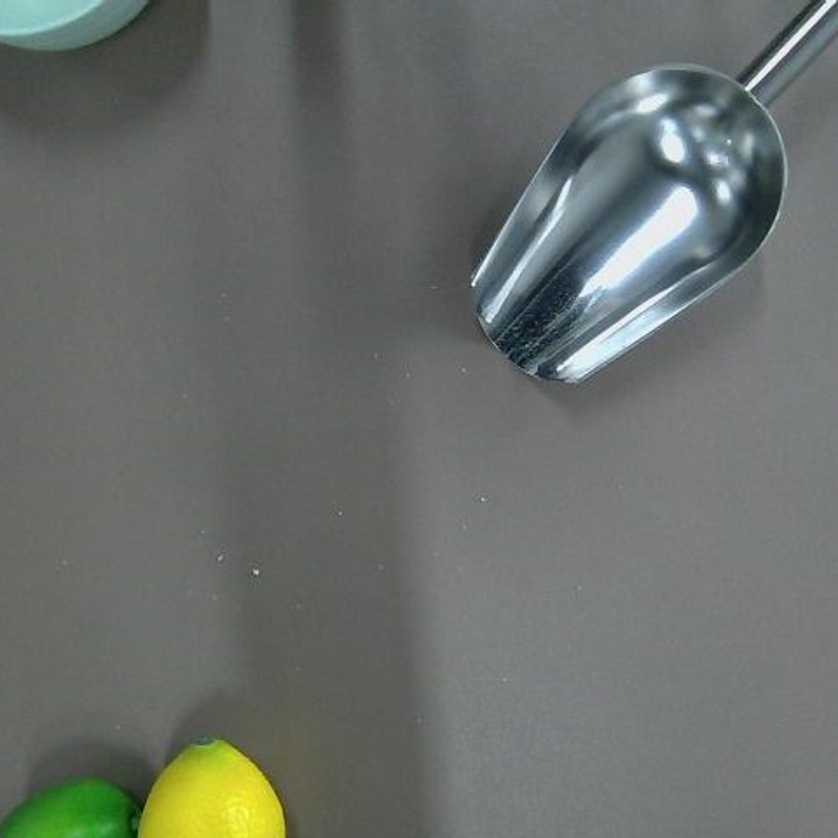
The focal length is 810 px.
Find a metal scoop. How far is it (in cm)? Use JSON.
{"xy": [655, 192], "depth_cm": 35.8}
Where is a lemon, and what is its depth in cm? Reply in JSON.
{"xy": [210, 793], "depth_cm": 35.6}
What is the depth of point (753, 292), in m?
0.377
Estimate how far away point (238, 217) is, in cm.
40.5
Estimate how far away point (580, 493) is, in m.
0.384
